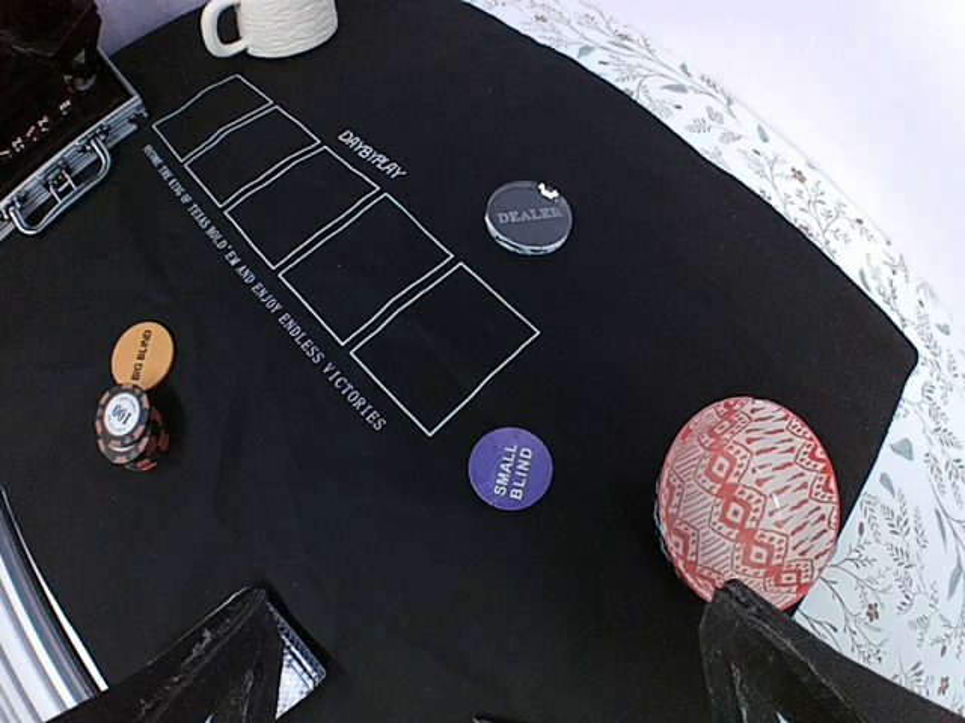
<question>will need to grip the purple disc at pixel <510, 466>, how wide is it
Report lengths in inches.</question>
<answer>1.8 inches</answer>
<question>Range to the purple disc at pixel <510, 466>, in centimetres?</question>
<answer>28.2 centimetres</answer>
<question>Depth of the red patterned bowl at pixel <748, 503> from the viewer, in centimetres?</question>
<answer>27.6 centimetres</answer>
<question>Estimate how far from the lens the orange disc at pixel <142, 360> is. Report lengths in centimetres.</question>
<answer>28.2 centimetres</answer>
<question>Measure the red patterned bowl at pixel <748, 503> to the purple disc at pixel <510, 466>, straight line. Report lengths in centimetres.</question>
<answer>14.9 centimetres</answer>
